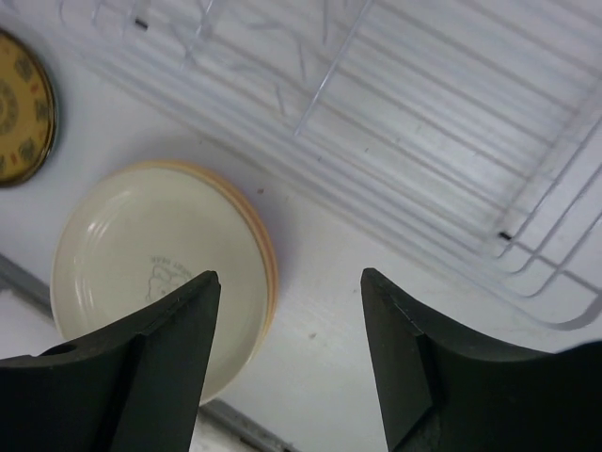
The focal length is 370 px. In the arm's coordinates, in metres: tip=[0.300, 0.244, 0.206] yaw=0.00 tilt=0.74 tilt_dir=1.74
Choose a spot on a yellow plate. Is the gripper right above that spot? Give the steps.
Yellow plate: pixel (28, 104)
Going straight down, the gripper lands at: (330, 220)
Error right in the picture ≈ -0.277 m
Error up in the picture ≈ 0.109 m
Picture right, in the arm's axes = (cos(yaw), sin(yaw)) = (cos(0.00), sin(0.00)) = (1.000, 0.000)
Picture up, in the arm's axes = (-sin(yaw), cos(yaw)) = (0.000, 1.000)
Move = error right × picture right + error up × picture up = -0.277 × (1.000, 0.000) + 0.109 × (0.000, 1.000) = (-0.277, 0.109) m
New position = tip + move = (0.300, 0.244) + (-0.277, 0.109) = (0.023, 0.353) m
Distance to move = √((-0.277)² + 0.109²) = 0.298 m
Lined up (within 0.02 m)? 0.298 ≥ 0.02, so no
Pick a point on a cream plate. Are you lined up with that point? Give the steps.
Cream plate: pixel (151, 228)
Going straight down, the gripper lands at: (330, 220)
Error right in the picture ≈ -0.161 m
Error up in the picture ≈ -0.006 m
Picture right, in the arm's axes = (cos(yaw), sin(yaw)) = (cos(0.00), sin(0.00)) = (1.000, 0.000)
Picture up, in the arm's axes = (-sin(yaw), cos(yaw)) = (0.000, 1.000)
Move = error right × picture right + error up × picture up = -0.161 × (1.000, 0.000) + (-0.006) × (0.000, 1.000) = (-0.161, -0.006) m
New position = tip + move = (0.300, 0.244) + (-0.161, -0.006) = (0.139, 0.238) m
Distance to move = √((-0.161)² + (-0.006)²) = 0.161 m
Lined up (within 0.02 m)? 0.161 ≥ 0.02, so no
